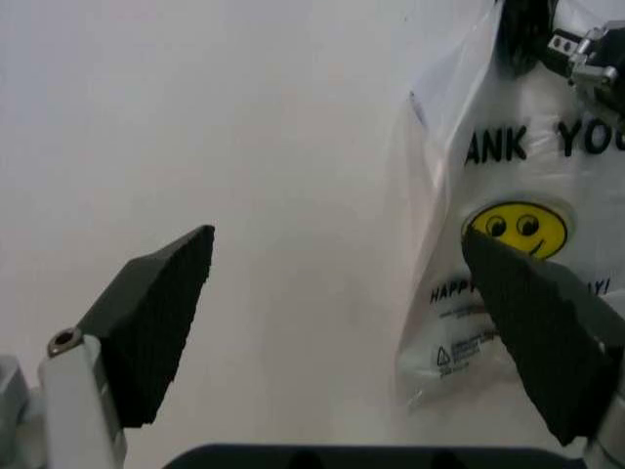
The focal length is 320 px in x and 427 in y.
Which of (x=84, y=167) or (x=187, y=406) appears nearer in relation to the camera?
(x=84, y=167)

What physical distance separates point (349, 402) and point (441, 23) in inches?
15.12

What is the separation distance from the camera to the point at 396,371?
40.5 centimetres

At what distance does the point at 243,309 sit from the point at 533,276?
1.182ft

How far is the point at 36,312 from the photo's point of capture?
1.280 ft

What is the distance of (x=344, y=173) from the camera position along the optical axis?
1.261 ft

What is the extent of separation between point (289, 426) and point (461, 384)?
0.247 m

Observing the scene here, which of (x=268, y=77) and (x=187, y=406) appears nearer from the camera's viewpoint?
(x=268, y=77)

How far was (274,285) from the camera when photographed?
407mm

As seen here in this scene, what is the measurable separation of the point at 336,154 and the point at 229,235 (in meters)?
0.150

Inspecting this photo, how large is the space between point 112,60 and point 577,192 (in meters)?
0.532

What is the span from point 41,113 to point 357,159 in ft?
1.175

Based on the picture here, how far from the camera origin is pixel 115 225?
1.234 ft

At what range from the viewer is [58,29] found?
1.084 ft

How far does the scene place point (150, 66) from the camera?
0.344 m

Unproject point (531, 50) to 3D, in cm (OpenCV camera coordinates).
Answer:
(25.1, -15.7, 35.2)

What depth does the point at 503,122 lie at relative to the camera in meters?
0.378

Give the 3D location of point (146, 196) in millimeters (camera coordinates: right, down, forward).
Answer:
(-192, -35, 372)

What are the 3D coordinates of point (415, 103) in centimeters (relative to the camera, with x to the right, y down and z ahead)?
(12.0, -11.3, 35.5)

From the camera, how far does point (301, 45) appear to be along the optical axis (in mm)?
351

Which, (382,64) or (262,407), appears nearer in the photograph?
(382,64)
